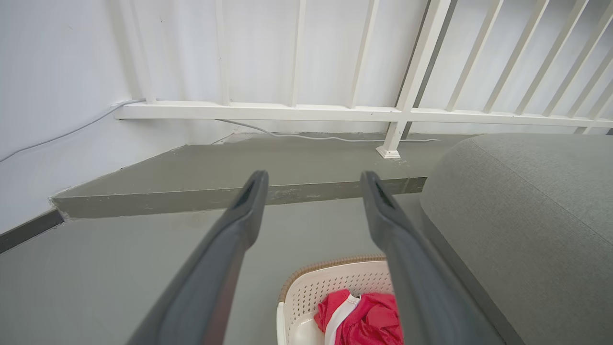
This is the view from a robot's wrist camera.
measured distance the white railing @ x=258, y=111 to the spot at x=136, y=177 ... 15.1 in
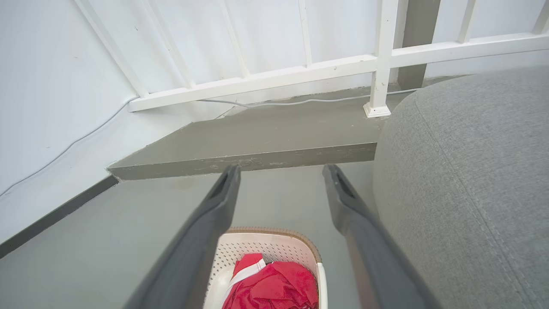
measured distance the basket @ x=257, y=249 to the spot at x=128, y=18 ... 31.0 in
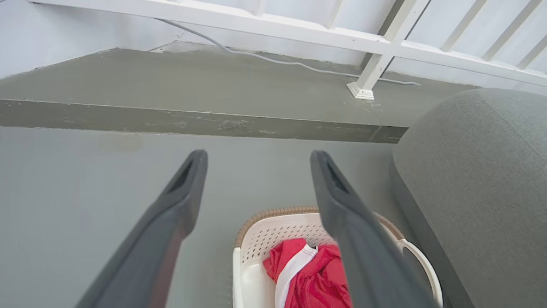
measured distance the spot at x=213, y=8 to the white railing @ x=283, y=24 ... 6.4 in
